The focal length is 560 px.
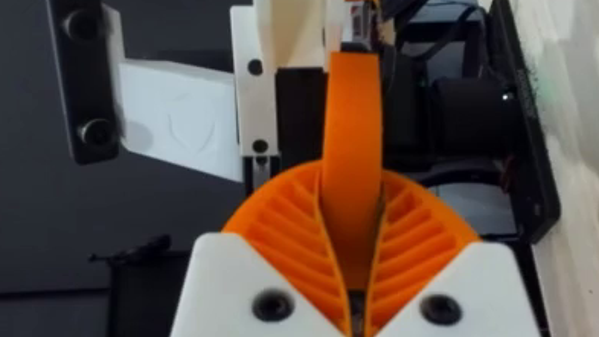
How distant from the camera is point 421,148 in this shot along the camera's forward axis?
16.71 inches

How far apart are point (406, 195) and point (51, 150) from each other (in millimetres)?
2443

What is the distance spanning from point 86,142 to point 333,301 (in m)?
0.278

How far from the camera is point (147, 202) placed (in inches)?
90.30

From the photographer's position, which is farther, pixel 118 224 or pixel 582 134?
pixel 118 224

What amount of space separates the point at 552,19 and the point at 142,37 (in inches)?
89.26

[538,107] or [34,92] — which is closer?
[538,107]

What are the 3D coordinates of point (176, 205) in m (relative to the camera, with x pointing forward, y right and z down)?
(2.277, -0.489, 0.146)

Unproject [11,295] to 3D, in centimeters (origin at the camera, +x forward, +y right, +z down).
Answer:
(226.5, -111.1, 49.0)

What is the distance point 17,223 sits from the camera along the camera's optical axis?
2.326m

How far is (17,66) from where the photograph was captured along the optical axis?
8.056 feet

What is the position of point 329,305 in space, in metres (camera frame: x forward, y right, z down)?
(0.136, 0.008, 0.033)

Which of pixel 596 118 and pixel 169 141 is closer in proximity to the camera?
pixel 596 118

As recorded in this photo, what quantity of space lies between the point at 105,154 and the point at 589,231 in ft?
1.019

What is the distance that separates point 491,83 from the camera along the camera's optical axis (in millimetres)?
426

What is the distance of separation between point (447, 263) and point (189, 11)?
2.452 meters

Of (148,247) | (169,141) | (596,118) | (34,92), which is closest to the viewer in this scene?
(596,118)

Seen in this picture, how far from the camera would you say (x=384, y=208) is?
0.551 feet

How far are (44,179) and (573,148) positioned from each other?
2341 mm

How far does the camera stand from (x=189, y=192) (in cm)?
228.1

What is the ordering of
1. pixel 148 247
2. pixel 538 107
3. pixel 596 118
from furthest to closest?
1. pixel 148 247
2. pixel 538 107
3. pixel 596 118

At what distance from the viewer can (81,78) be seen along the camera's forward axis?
36.0cm

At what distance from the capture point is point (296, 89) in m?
0.292
